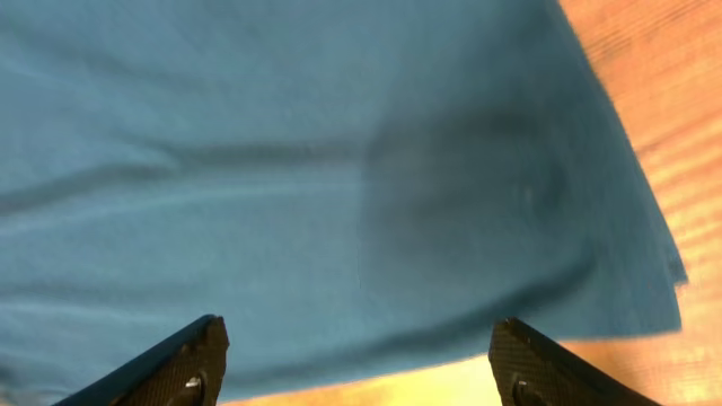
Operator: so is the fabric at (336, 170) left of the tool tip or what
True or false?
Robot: true
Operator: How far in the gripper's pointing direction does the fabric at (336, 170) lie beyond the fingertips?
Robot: 0.108 m
